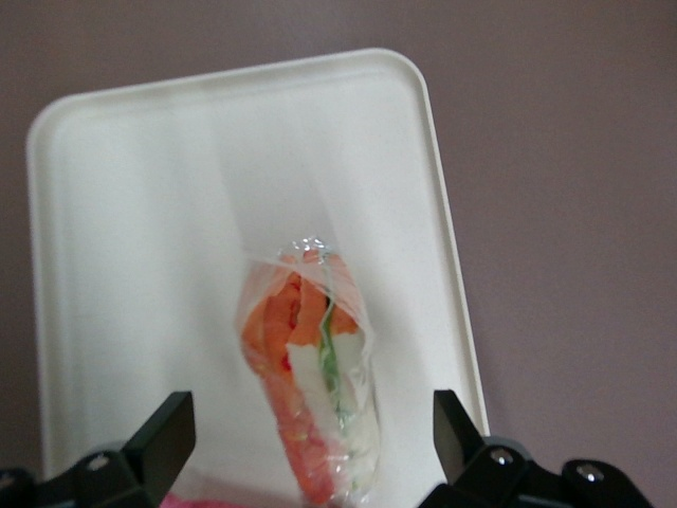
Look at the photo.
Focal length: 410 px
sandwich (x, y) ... [313, 381]
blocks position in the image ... not in this picture
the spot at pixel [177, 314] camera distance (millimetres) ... 263
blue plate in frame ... no
